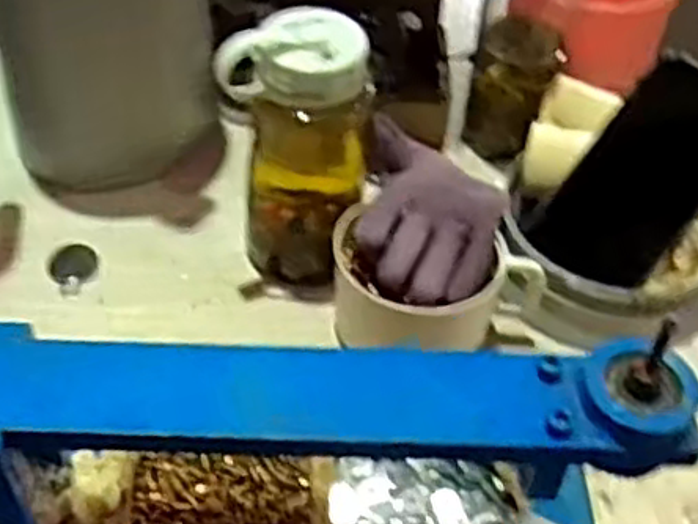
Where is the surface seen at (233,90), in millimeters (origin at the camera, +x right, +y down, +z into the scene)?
(-71, -105, 596)

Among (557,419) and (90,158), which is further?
(90,158)

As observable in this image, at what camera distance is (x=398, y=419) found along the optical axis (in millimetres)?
441

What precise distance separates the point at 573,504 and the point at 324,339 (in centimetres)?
19.2

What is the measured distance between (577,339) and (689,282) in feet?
0.299

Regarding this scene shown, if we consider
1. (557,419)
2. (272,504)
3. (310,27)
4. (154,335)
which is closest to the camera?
(557,419)

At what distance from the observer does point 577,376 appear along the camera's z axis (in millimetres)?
441

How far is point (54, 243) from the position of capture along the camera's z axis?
724 millimetres

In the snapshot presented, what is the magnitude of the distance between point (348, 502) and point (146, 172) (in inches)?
13.87

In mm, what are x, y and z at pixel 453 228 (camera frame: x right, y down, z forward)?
(69, -22, 656)

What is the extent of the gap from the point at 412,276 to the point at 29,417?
27.8 centimetres

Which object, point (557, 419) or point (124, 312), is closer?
point (557, 419)

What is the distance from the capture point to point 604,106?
69.3cm

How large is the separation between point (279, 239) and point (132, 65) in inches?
6.60

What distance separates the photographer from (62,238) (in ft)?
2.392

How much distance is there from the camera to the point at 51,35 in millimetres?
672

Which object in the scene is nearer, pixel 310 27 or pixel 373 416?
pixel 373 416

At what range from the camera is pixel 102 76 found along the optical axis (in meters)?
0.702

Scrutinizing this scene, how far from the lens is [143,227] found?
2.444 feet

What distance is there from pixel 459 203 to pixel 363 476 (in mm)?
206

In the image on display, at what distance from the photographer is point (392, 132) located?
0.666 meters

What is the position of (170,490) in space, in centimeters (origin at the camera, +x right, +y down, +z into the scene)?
(-9.9, 12.6, 53.7)

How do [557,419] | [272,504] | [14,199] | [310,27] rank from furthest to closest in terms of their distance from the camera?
[14,199]
[310,27]
[272,504]
[557,419]
